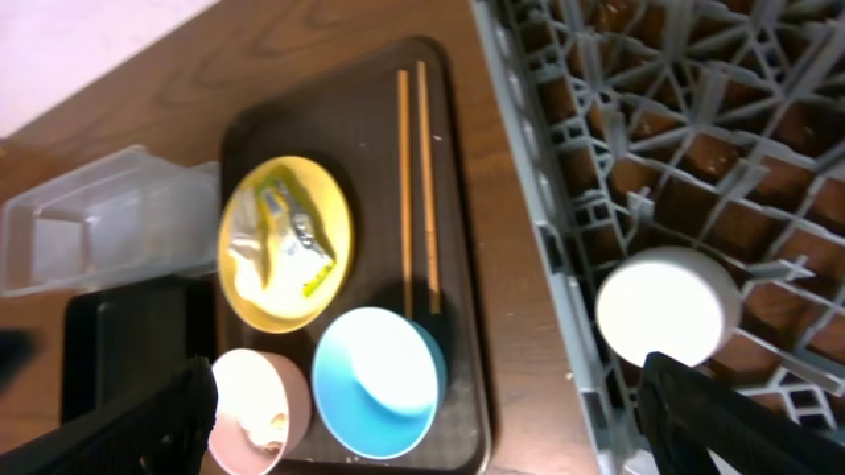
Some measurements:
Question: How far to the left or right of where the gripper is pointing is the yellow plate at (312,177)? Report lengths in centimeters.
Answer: Something like 11.3 centimeters left.

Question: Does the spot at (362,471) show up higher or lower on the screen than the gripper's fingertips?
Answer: In the 2D image, the spot at (362,471) appears lower than the gripper's fingertips.

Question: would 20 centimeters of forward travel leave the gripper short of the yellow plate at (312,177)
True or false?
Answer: true

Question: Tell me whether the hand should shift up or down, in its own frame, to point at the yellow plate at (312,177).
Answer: Go down.

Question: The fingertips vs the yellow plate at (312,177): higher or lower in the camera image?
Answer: In the camera image, the fingertips appear lower than the yellow plate at (312,177).

